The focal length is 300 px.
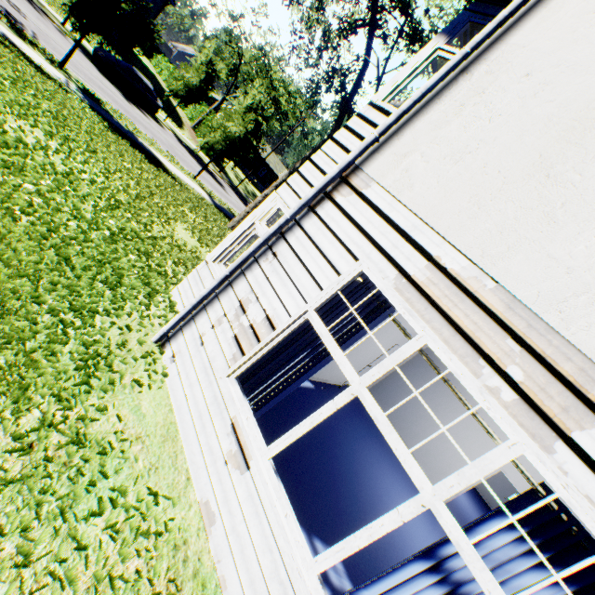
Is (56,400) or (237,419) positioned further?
(237,419)

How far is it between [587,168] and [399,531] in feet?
22.8

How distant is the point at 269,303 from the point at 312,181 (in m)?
2.13

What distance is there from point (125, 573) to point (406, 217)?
3739mm

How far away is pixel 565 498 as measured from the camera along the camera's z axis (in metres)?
1.83

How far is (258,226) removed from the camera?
4680mm

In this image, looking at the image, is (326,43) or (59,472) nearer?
(59,472)

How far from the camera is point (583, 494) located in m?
1.80

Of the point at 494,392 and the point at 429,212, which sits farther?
the point at 429,212

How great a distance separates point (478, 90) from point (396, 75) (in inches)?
68.5

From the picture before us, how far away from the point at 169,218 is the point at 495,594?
31.3 feet

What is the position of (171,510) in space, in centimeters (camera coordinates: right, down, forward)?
(-117, 198, 276)

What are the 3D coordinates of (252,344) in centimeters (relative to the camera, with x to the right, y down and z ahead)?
(-51, 53, 335)

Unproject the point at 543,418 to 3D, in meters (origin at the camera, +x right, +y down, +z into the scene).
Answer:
(1.65, 0.81, 1.99)

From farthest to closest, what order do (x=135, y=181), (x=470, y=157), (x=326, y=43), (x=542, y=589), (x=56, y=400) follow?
(x=326, y=43) > (x=135, y=181) > (x=470, y=157) > (x=56, y=400) > (x=542, y=589)

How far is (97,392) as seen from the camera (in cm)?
291

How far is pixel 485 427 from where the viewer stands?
7.74 feet

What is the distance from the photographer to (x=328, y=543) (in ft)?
13.7

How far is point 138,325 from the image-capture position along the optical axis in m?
4.02

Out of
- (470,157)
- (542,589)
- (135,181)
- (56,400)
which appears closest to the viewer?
(542,589)

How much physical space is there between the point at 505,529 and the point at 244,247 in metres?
4.53

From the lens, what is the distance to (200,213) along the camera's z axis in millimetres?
13266

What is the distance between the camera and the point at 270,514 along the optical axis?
2.67 metres
